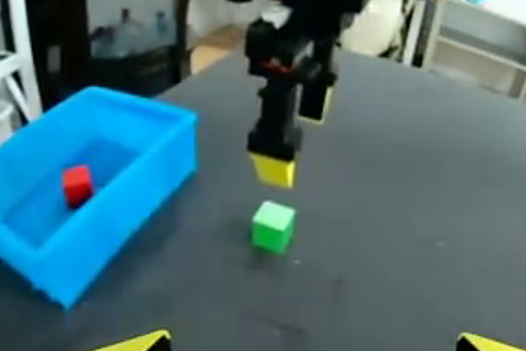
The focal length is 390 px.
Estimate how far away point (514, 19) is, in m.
2.120
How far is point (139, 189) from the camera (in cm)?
32.9
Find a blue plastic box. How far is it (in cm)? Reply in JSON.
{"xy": [135, 141], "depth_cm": 42.2}
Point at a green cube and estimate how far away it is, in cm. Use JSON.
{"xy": [274, 218], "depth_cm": 34.2}
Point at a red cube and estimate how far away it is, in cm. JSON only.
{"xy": [78, 178], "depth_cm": 33.9}
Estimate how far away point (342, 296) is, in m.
0.322
